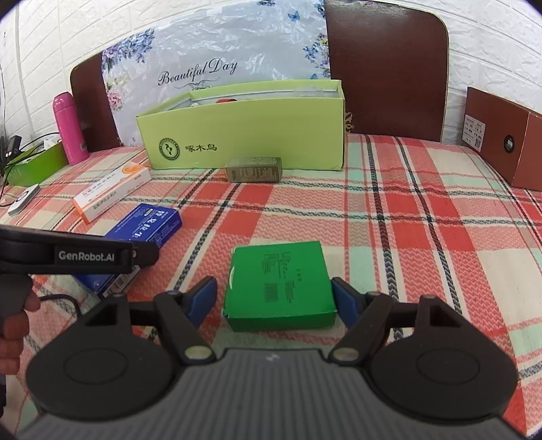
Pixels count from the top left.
(1) Suppose a robot drags the plaid cloth at pixel [415, 217] a little to the left. Relative to the image, is that away from the centre or toward the centre?
Solution: toward the centre
(2) To centre the plaid cloth at pixel [415, 217] by trimming the frame, which side should I trim, right or left?
Solution: left
